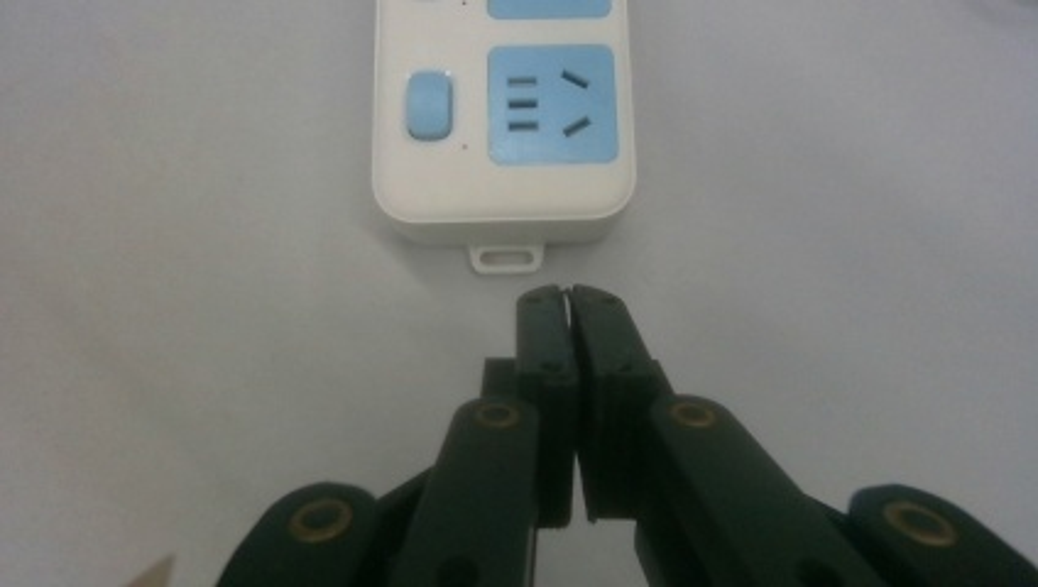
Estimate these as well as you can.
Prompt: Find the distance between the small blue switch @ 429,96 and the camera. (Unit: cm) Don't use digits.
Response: Fourteen centimetres

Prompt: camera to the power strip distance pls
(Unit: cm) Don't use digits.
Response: Fourteen centimetres

